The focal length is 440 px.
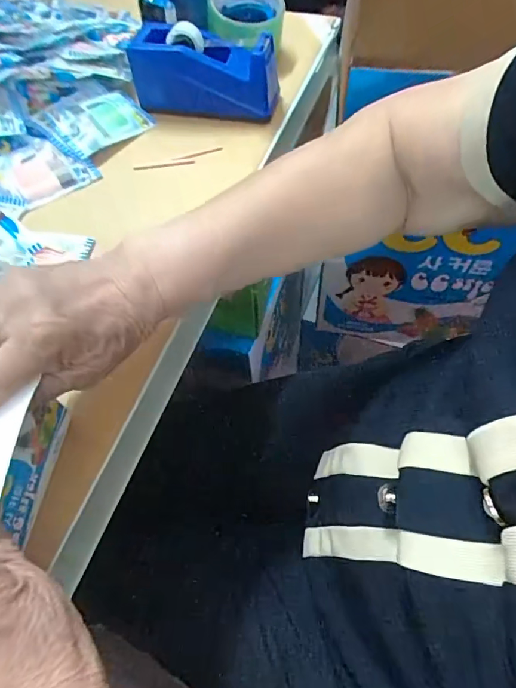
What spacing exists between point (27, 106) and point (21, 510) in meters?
0.402

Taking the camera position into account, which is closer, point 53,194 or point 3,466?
point 3,466

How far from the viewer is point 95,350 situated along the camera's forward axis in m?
0.246

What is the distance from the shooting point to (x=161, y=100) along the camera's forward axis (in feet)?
1.566

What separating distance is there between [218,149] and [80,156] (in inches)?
5.47

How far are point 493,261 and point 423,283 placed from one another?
3.85 inches

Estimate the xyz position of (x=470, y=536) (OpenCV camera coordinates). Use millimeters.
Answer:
(110, 99, 226)

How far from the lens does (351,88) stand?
0.426 metres

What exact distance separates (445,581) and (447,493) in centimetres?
4.4

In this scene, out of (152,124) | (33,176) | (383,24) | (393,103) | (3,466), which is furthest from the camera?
(383,24)

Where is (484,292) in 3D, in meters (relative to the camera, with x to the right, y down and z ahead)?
(0.335, -0.077, 0.651)

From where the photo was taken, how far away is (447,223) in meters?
0.325

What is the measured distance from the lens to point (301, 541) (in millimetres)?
375

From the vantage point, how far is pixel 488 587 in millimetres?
212

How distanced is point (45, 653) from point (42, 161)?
0.416 meters

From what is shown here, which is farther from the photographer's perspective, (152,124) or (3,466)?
(152,124)

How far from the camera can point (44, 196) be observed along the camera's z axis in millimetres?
425

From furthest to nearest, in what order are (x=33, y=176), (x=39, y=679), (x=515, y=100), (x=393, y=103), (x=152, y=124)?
1. (x=152, y=124)
2. (x=33, y=176)
3. (x=393, y=103)
4. (x=515, y=100)
5. (x=39, y=679)

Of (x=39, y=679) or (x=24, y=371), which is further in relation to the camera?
(x=24, y=371)

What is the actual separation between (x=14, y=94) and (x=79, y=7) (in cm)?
29.4

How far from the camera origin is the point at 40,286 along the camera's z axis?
9.29 inches

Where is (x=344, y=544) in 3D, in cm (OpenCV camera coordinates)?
(6.2, 14.3, 31.4)

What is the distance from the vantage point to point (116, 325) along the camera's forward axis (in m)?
0.255
